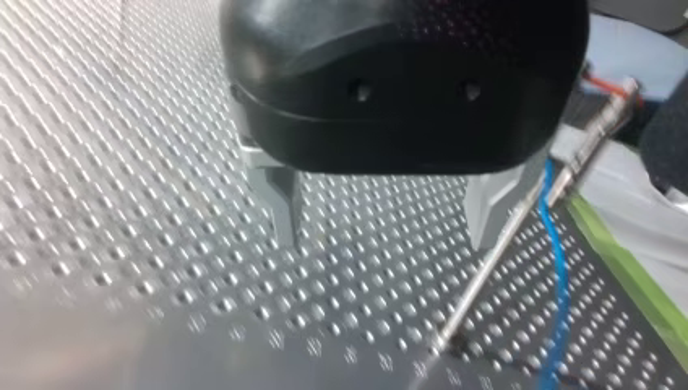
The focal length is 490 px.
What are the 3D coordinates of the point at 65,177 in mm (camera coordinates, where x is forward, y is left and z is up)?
(299, 171, 20)

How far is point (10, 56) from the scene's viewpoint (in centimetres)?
39.8

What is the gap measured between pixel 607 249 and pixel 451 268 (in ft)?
0.694

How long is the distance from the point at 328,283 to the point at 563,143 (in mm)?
593

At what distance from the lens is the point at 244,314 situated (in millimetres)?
259

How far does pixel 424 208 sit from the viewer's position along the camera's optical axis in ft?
1.388

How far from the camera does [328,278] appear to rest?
1.006 feet

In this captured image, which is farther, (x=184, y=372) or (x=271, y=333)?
(x=271, y=333)

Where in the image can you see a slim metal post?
(502, 244)

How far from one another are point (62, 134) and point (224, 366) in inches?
8.37

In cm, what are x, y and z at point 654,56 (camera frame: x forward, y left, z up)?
(104.3, -64.4, 32.6)

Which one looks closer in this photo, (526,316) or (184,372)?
(184,372)

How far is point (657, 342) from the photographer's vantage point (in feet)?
1.221

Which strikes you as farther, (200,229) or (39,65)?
(39,65)

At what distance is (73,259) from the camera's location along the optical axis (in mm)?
251

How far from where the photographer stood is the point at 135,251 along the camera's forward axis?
270mm

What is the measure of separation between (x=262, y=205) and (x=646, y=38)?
46.21 inches

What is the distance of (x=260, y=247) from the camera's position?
0.307 m
